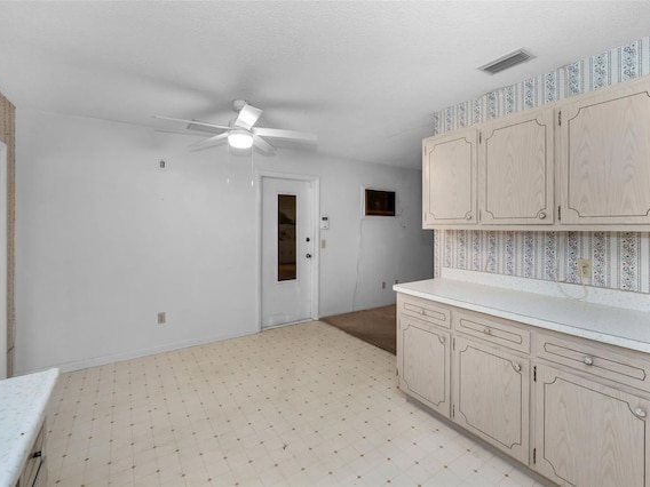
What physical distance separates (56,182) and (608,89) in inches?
160

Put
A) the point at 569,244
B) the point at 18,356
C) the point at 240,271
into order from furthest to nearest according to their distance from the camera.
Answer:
1. the point at 240,271
2. the point at 18,356
3. the point at 569,244

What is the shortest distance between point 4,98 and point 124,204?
1095 millimetres

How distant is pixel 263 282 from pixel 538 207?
3.08 meters

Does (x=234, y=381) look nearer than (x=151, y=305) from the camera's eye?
Yes

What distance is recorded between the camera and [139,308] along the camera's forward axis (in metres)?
3.33

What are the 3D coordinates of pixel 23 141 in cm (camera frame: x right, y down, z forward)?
(-255, -87, 286)

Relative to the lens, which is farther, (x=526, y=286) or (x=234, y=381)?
(x=234, y=381)

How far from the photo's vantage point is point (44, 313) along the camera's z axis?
116 inches

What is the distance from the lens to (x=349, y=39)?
175 centimetres

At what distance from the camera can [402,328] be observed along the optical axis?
2.41 m

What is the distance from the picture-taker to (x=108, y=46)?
1866 mm

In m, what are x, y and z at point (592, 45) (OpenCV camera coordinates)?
(1.51, -1.12, 1.77)

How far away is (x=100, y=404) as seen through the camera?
2.48m

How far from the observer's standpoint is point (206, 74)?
2.18 m

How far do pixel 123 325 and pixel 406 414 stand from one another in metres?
2.77

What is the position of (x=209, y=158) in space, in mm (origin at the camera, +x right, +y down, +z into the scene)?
(-1261, -941, 3639)

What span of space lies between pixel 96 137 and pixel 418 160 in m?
3.95

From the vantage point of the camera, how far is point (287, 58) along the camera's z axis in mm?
1968

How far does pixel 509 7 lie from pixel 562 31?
0.42 metres

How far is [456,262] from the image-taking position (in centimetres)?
274

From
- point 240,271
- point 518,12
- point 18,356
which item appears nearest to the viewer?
point 518,12
